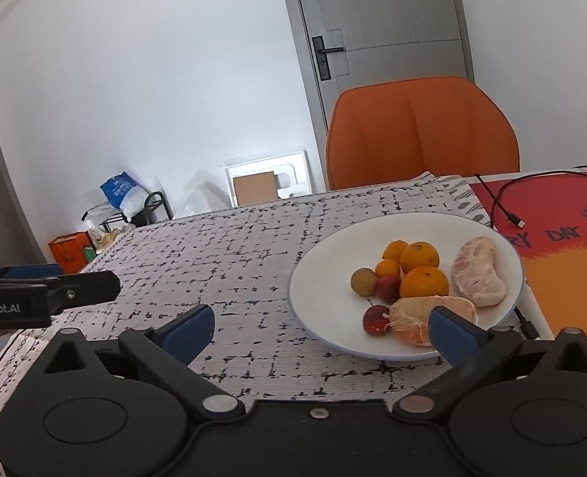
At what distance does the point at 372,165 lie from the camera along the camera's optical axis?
29.13 inches

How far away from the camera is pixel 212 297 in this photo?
1.214 feet

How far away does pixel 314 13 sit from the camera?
54.66 inches

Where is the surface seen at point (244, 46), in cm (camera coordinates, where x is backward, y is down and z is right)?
(-152.7, -99.3, -27.2)

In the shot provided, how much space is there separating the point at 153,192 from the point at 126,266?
1.66 m

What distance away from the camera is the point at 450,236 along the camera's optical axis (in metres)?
0.32

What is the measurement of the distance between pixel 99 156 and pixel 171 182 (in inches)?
23.41

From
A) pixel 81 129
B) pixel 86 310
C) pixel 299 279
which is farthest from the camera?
pixel 81 129

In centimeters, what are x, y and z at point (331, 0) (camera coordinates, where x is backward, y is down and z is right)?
(-134.2, -117.6, 16.3)

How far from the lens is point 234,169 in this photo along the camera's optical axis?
1.84 metres

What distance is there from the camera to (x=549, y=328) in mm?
197

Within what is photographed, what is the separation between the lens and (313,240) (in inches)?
16.79

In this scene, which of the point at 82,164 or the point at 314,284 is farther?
the point at 82,164

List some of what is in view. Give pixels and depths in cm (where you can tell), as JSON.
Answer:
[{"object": "white plate", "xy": [323, 272], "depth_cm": 32.5}, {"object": "yellow-green round fruit", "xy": [362, 280], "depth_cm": 29.9}, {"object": "orange chair", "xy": [420, 133], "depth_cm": 75.4}, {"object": "black cable", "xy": [512, 218]}]

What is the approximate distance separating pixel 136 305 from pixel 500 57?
4.899 feet

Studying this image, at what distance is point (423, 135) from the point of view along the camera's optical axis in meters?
0.75

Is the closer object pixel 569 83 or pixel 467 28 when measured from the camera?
pixel 569 83

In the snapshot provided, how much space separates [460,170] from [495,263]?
1.846 feet
